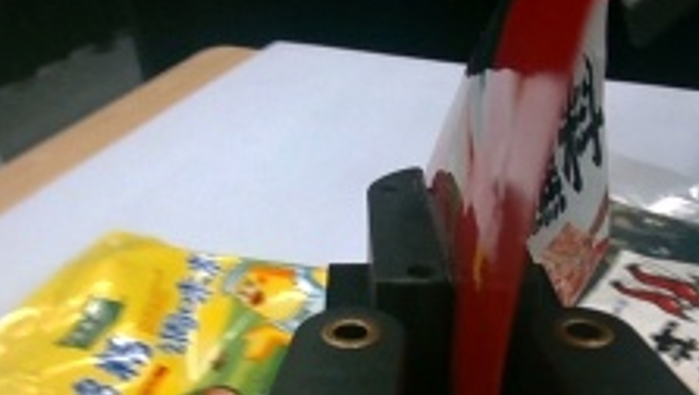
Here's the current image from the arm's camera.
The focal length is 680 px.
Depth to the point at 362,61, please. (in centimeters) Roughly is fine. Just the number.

61

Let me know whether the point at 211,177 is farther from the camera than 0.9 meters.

No.

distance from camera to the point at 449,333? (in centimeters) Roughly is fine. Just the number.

9

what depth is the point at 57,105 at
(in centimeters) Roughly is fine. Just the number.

229

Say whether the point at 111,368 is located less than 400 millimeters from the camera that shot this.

Yes.

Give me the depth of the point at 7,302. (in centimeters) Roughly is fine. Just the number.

37

